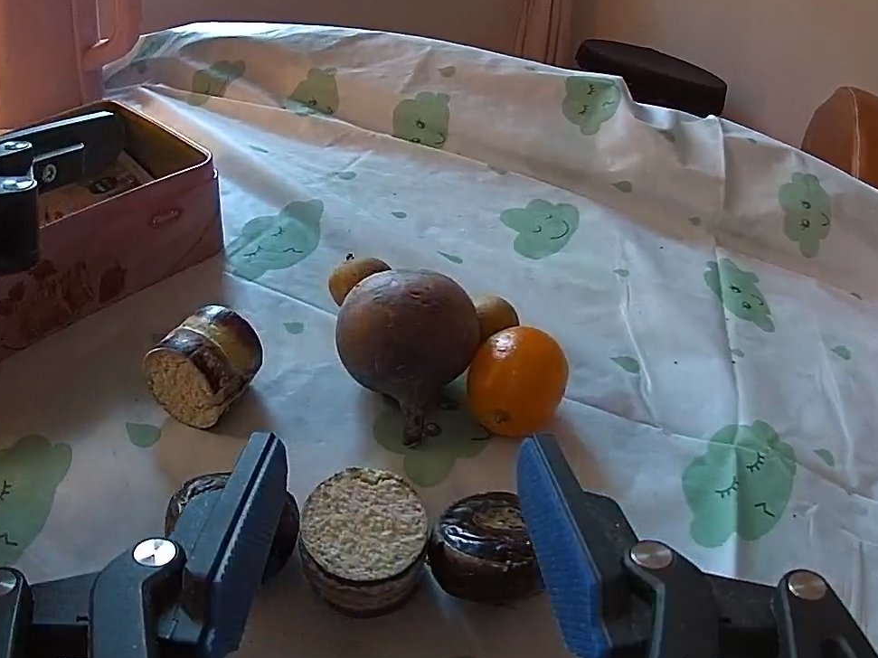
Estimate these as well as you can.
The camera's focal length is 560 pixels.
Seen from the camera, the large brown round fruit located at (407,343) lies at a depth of 6.8 inches.
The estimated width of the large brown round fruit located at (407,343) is 1.8 inches.
